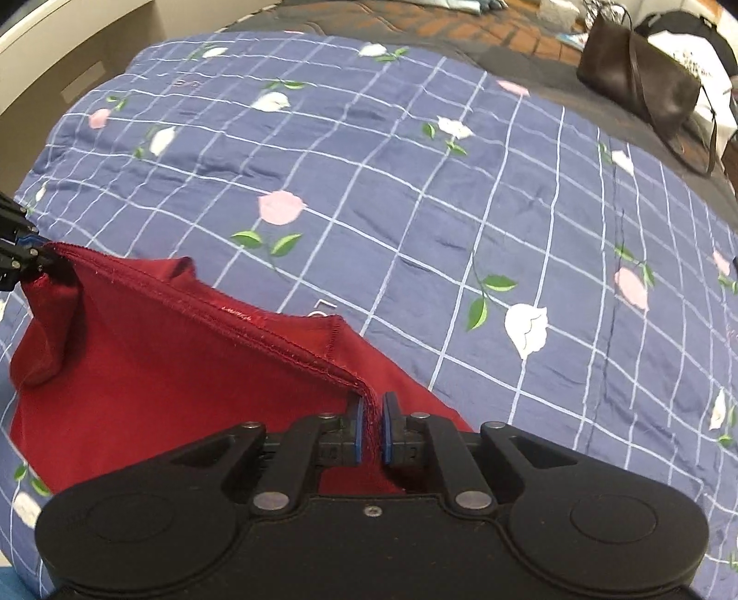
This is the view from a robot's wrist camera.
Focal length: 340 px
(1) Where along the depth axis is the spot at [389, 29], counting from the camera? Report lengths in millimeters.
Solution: 599
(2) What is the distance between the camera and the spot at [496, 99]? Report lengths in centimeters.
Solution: 40.6
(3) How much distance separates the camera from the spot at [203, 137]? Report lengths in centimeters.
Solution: 36.9
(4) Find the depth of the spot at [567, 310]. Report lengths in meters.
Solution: 0.286
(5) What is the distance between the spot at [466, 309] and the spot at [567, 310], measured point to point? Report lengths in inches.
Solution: 4.0
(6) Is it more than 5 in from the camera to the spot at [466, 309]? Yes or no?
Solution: Yes.
